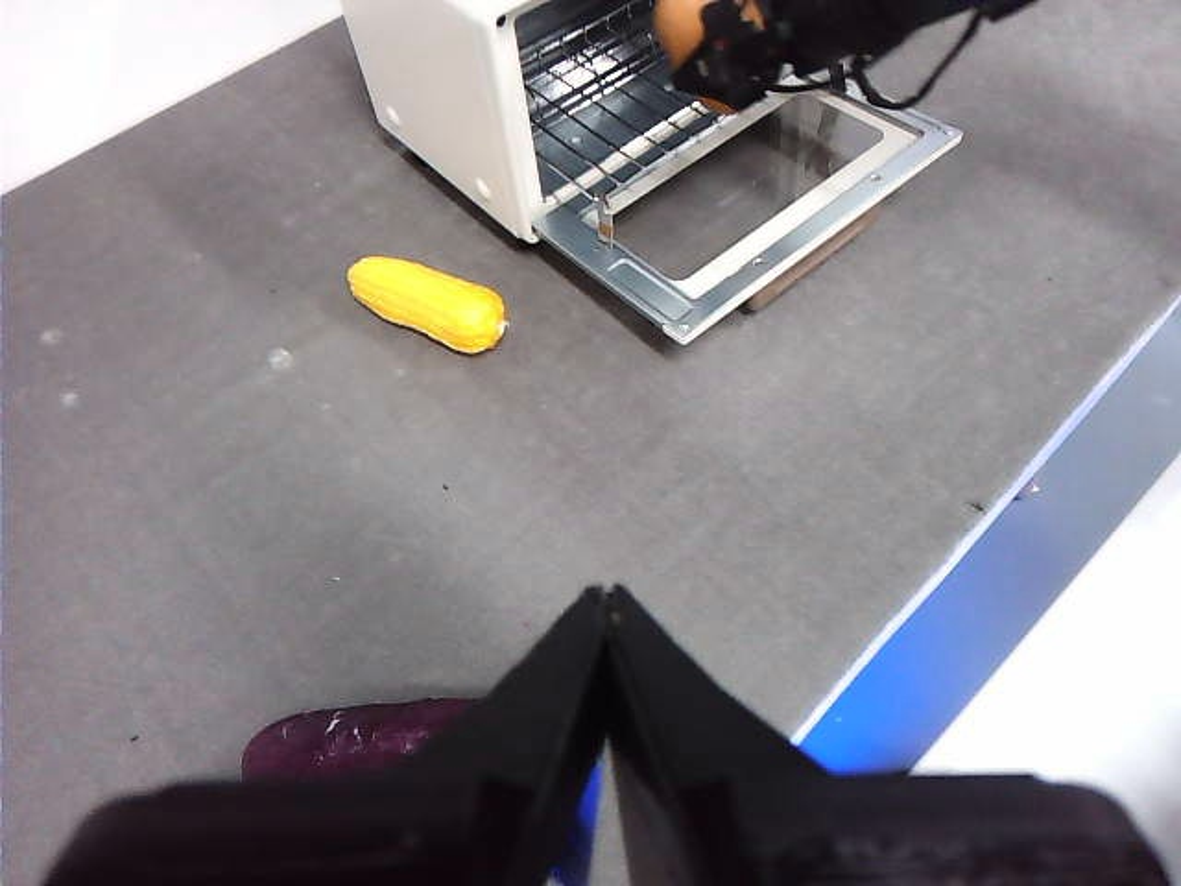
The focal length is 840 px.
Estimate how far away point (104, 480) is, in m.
0.556
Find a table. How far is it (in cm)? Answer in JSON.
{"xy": [277, 497], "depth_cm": 54.0}
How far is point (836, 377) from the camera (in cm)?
56.4
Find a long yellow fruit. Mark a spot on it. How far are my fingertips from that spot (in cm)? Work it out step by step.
Where the fingertips would meet: pixel (611, 645), depth ≈ 12.3 cm
Long yellow fruit: pixel (425, 305), depth ≈ 57.8 cm
Ahead = object depth - fingertip depth = 57.8 - 12.3 = 45.5 cm
Right of the fingertips ≈ -12.4 cm
Down from the fingertips ≈ -12.5 cm
Distance = √(ahead² + right² + down²) = √(45.5² + (-12.4)² + (-12.5)²) = 48.8 cm
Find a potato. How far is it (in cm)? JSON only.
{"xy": [687, 28], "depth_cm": 49.5}
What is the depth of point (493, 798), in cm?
6.1
